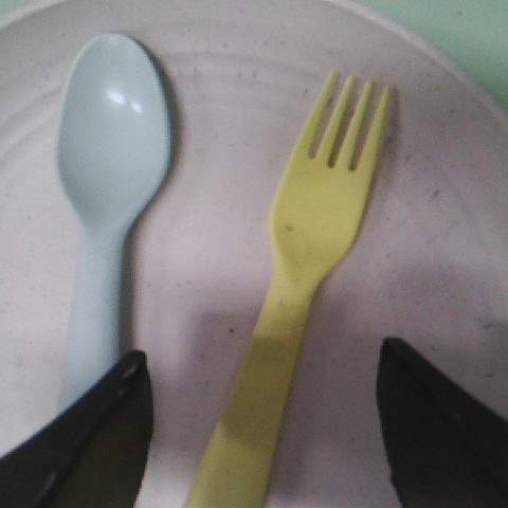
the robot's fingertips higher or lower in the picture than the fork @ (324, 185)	lower
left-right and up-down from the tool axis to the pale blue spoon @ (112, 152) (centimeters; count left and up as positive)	[4.5, 4.2]
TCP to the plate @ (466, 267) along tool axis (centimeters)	4.1
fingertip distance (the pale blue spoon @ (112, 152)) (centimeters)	7.9
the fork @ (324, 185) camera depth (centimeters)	14.6
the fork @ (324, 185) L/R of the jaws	right
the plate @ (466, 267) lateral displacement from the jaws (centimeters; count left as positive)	-5.6
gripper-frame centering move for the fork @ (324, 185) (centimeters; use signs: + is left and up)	[-1.5, 3.4]
